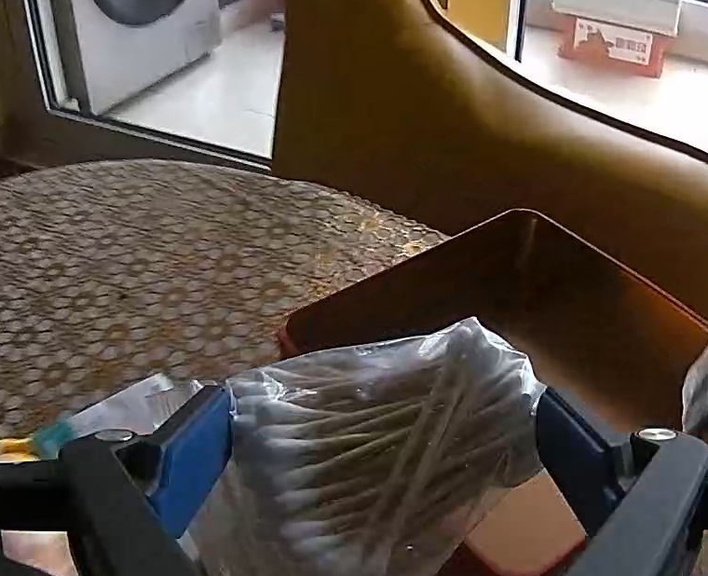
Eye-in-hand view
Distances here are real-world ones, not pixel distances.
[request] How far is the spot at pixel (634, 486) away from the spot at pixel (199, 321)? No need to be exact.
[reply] I'd say 382 millimetres.
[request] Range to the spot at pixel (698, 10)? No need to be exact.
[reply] 1970 millimetres, roughly.
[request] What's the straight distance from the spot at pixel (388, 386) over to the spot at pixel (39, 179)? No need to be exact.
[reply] The distance is about 530 millimetres.
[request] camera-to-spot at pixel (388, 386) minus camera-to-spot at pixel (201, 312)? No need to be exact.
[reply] Around -296 millimetres, I think.
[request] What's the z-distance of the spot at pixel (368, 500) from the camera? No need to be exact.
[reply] About 138 millimetres from the camera.
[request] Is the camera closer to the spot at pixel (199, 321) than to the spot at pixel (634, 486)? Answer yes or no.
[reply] No.
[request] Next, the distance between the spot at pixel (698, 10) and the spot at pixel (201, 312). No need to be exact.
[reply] That's roughly 2164 millimetres.
